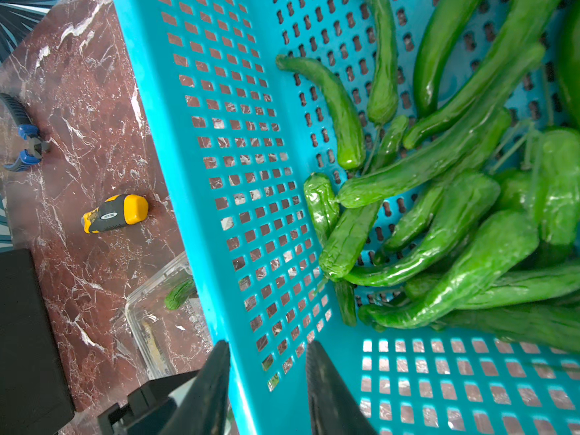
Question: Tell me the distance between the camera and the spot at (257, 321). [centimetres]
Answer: 13.6 cm

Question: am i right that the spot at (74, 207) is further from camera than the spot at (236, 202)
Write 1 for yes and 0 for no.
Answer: 1

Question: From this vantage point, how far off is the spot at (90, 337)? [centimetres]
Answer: 38.7 cm

